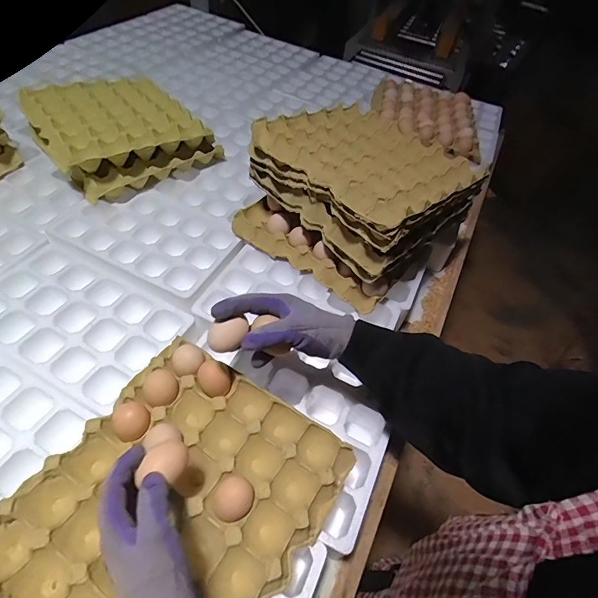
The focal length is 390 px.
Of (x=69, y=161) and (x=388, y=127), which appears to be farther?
(x=388, y=127)

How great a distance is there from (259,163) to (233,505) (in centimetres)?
50.1

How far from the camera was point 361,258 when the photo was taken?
57.9cm

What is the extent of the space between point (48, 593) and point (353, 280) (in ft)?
1.69

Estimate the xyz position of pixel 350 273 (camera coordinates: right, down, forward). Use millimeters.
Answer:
(83, -41, 623)

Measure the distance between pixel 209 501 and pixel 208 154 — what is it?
27.20 inches

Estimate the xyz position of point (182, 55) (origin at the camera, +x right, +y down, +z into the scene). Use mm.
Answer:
(-385, -803, 1286)

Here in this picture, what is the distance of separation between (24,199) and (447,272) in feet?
2.83

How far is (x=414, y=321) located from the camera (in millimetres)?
743

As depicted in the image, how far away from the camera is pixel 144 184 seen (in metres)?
0.79

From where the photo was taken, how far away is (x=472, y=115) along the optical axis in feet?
3.86

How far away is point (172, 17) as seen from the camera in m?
1.54

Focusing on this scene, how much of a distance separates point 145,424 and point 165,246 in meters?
0.34

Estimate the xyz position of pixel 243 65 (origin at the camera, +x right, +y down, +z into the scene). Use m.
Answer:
(-0.187, -0.786, 1.311)

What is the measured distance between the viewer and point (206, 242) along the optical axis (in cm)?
70.6

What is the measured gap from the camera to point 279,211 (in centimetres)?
69.7

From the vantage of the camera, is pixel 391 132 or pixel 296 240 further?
pixel 391 132

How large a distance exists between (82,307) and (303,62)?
3.897 ft

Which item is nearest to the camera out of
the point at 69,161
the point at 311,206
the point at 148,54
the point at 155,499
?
the point at 155,499

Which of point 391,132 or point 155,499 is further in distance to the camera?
point 391,132

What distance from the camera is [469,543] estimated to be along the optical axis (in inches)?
10.25

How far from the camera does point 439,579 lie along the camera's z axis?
25.8 cm

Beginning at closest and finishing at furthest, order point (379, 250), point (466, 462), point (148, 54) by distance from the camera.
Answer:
point (466, 462) < point (379, 250) < point (148, 54)
